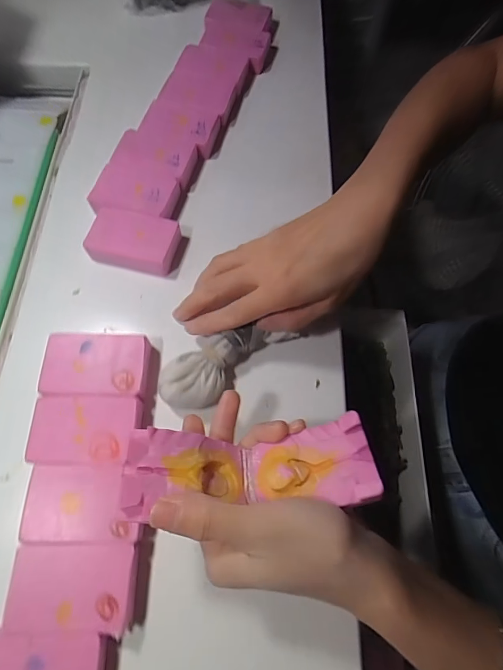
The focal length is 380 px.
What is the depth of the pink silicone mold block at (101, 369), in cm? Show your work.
Endpoints: (42, 363), (149, 365)
Real size ~ 7.7 cm
Size in pixels = sqrt((149 - 42)**2 + (365 - 363)**2) = 107 px
Depth = focal length * real size / size in pixels = 380 * 7.7 / 107 = 27.3 cm
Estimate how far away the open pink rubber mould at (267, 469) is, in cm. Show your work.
Endpoints: (122, 481), (374, 459)
Real size ~ 13.5 cm
Size in pixels = sqrt((374 - 122)**2 + (481 - 459)**2) = 253 px
Depth = focal length * real size / size in pixels = 380 * 13.5 / 253 = 20.3 cm
